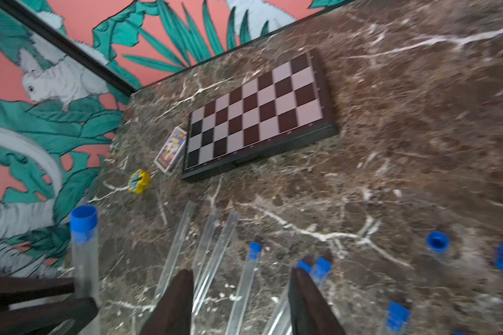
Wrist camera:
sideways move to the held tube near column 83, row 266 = left: 10.4 cm
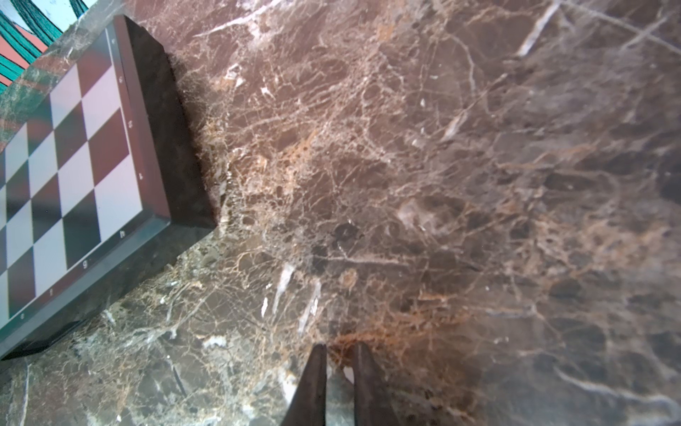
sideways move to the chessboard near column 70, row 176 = left: 16.2 cm
